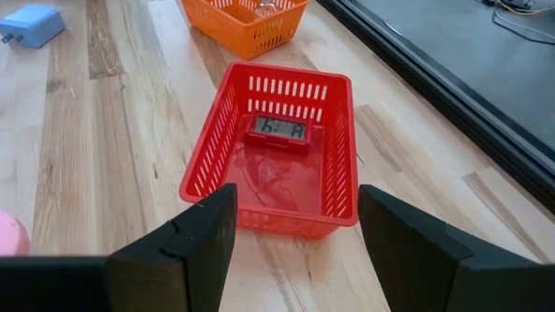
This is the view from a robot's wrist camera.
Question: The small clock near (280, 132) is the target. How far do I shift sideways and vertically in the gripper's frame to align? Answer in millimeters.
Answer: 1 millimeter left, then 35 millimeters down

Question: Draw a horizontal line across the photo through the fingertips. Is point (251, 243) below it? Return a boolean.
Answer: true

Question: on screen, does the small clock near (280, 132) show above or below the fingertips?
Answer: above

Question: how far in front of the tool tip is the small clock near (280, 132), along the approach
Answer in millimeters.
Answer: 179 millimeters

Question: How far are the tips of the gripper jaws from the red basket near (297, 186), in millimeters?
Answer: 156 millimeters

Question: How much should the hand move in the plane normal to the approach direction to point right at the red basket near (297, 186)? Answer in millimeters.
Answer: 13 millimeters right / 71 millimeters down

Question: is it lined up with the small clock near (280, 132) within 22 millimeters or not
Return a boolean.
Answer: false

